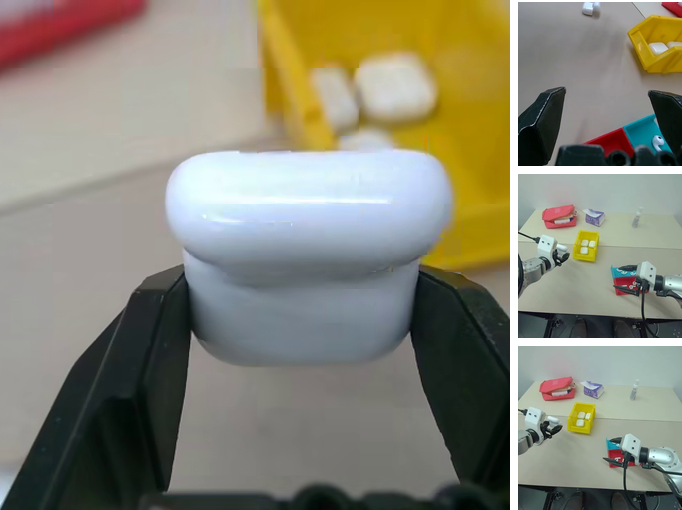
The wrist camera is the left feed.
Compared with the white case near column 308, row 255, point column 352, row 61 is farther from the lens by nineteen centimetres.
The depth at point column 224, row 206 is seven centimetres.
In this photo, of point column 432, row 135 and point column 258, row 210, the more distant one is point column 432, row 135.
Seen from the camera, point column 418, row 348 lies at a depth of nine centimetres.
Point column 368, row 221 is at a depth of seven centimetres.
Point column 335, row 210 is at a depth of seven centimetres.
